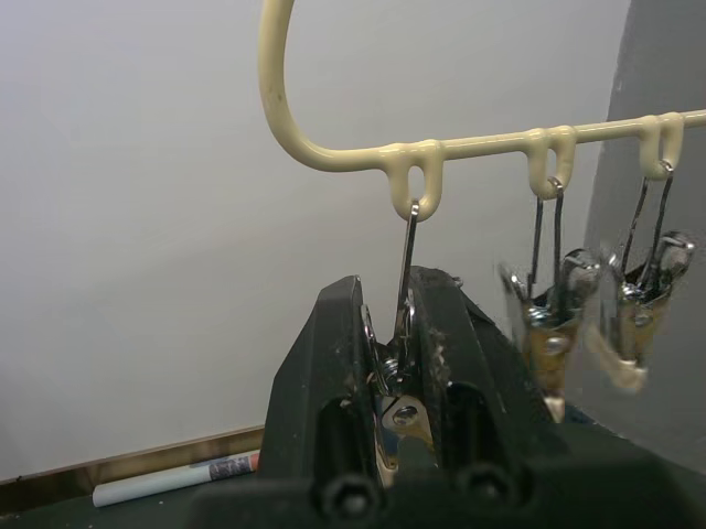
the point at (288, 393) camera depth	0.069 metres
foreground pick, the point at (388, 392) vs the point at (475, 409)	the point at (475, 409)
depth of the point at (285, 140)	0.118 metres
